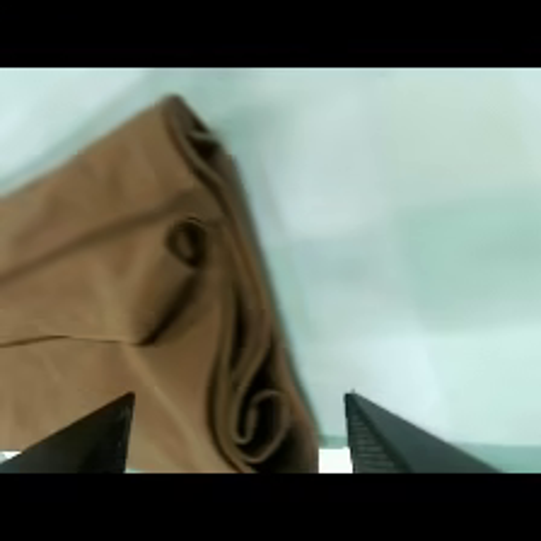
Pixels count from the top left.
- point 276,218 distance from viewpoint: 21 cm
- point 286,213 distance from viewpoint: 20 cm
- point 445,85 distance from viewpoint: 16 cm
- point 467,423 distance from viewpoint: 19 cm
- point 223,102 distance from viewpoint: 21 cm
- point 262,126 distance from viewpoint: 19 cm
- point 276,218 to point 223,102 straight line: 5 cm
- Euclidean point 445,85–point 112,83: 14 cm
